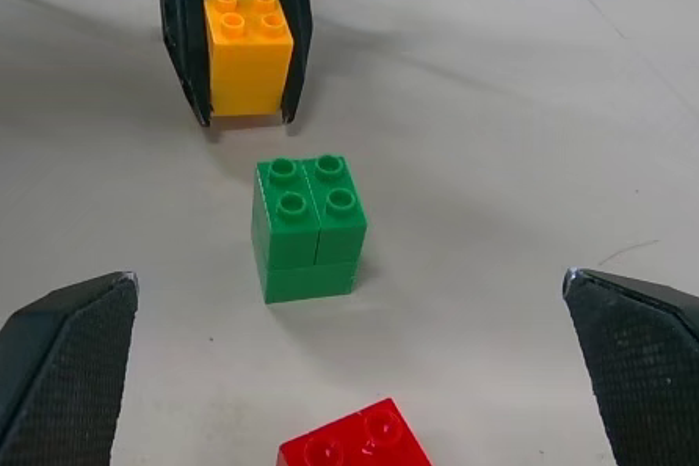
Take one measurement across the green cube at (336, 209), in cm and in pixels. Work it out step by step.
Physical span ≈ 3.3 cm
Edges: (329, 154), (343, 263)
Span in pixels = sqrt((343 - 329)^2 + (263 - 154)^2) = 110 px
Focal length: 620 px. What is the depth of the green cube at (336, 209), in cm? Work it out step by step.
Distance = focal length * physical span / span in pixels = 620 * 3.3 / 110 = 18.6 cm
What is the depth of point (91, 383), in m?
0.080
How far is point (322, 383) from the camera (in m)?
0.179
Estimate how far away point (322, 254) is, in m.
0.184
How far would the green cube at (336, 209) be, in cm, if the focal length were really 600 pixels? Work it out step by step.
Distance = focal length * physical span / span in pixels = 600 * 3.3 / 110 = 18.0 cm
